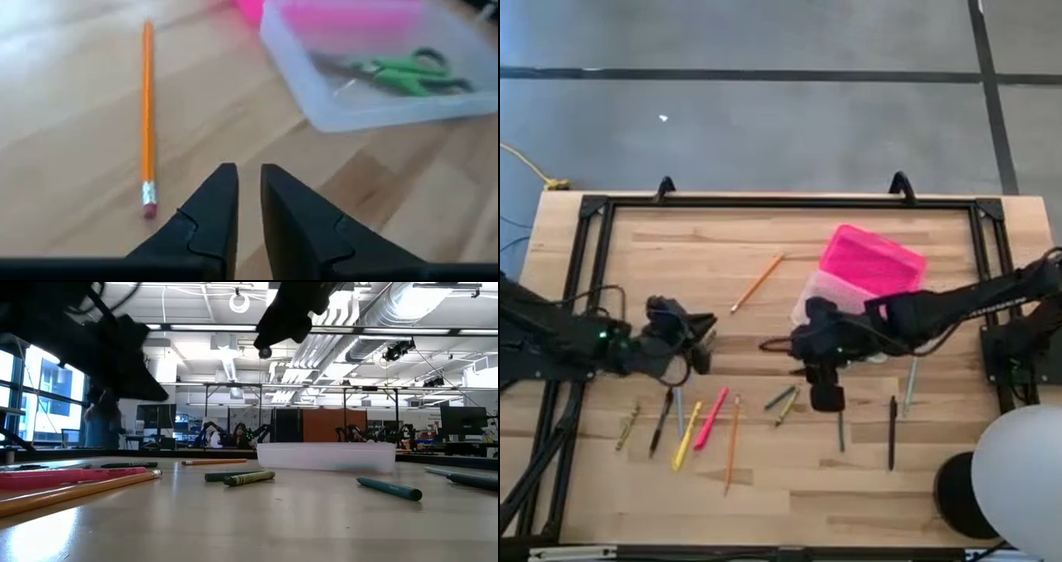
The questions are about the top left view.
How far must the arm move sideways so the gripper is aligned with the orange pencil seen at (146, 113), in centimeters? 5.7 centimeters left
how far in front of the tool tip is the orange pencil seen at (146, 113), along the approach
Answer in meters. approx. 0.142 meters
